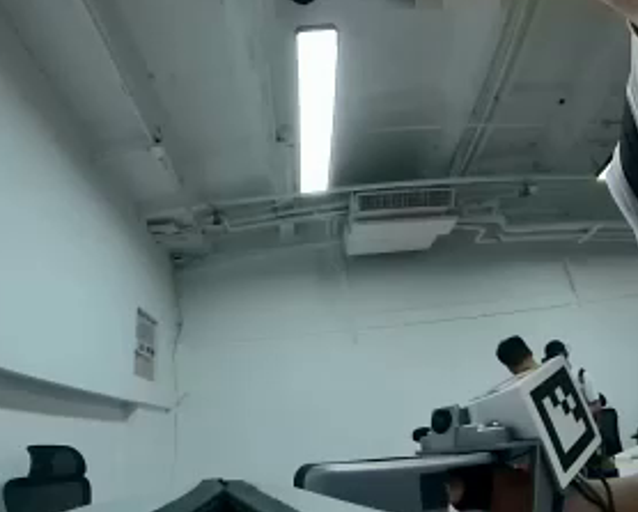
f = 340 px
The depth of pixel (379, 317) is 304 cm.
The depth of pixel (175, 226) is 273 cm.
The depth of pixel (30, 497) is 83 cm.
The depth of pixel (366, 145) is 276 cm.
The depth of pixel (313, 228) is 335 cm.
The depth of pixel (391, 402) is 272 cm.
